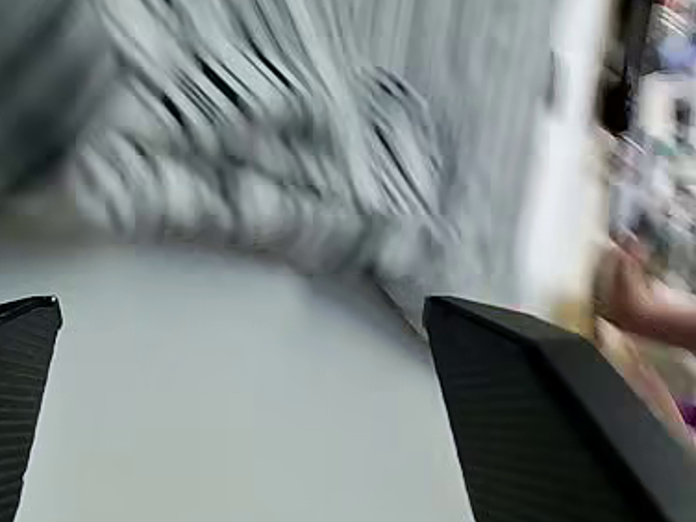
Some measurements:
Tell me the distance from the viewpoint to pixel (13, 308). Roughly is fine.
Its depth is about 8 cm.
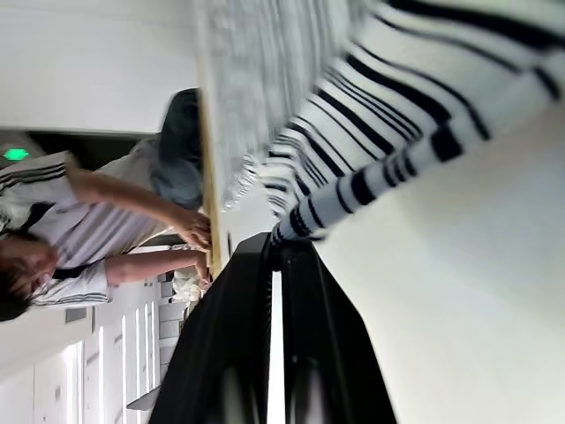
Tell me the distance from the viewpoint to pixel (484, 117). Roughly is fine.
Its depth is about 7 cm.
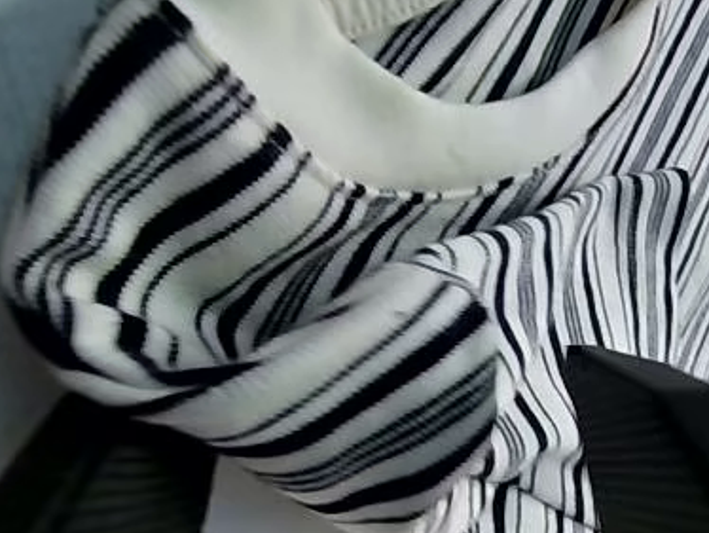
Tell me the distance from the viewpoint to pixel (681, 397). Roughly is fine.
Its depth is about 6 cm.
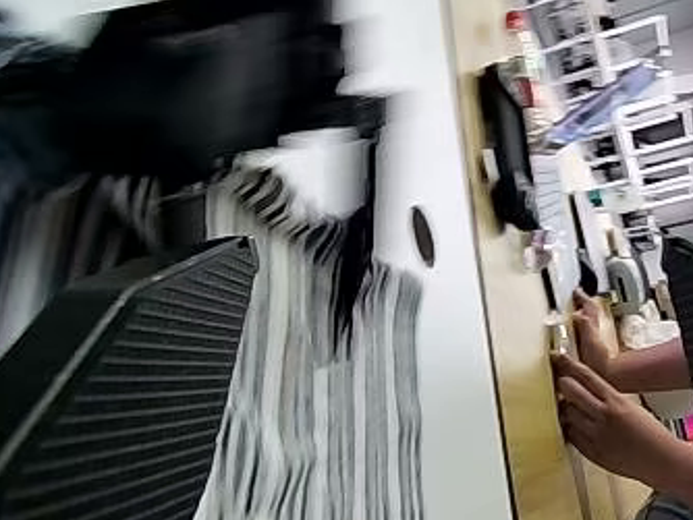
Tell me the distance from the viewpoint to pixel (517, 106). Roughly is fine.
Its depth is about 76 cm.
